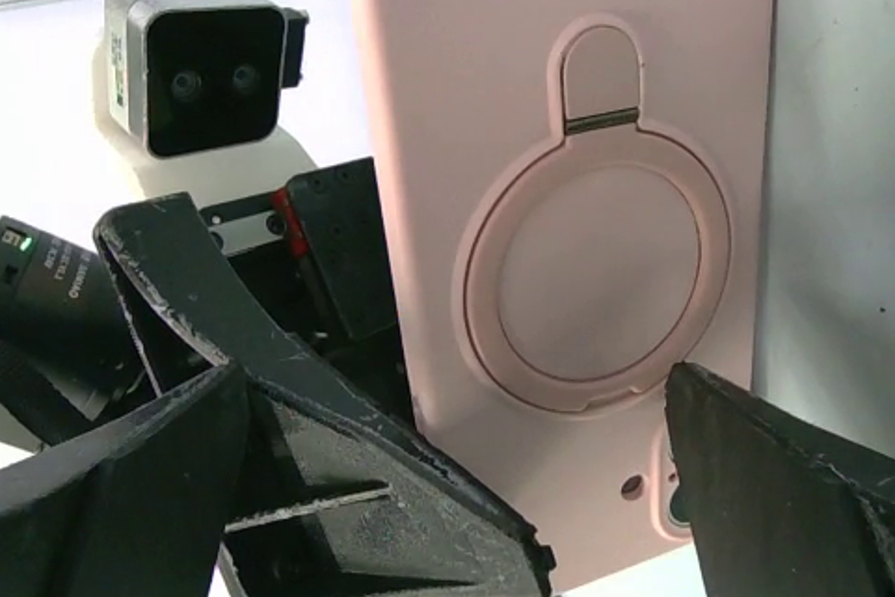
Query: How much more forward travel do the fingers need to be level with the pink case at pixel (564, 2)? No need to be exact. Don't use digits.
Result: three centimetres
Query: How far must I translate sideways so my jaws align with the pink case at pixel (564, 2)? No need to be exact. Don't use digits.
Result: two centimetres to the right
